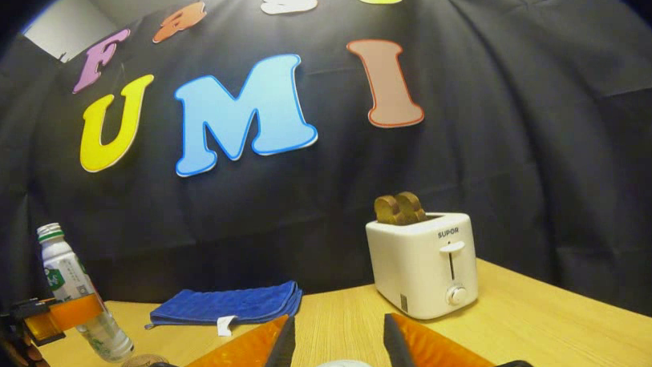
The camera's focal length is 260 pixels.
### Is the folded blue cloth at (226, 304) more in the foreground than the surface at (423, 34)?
yep

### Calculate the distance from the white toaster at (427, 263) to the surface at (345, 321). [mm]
187mm

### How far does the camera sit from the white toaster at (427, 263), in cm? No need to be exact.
31cm

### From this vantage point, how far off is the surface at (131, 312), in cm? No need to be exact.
46cm

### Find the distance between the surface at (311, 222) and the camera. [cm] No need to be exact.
57cm

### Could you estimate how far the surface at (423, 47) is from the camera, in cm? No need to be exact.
66cm

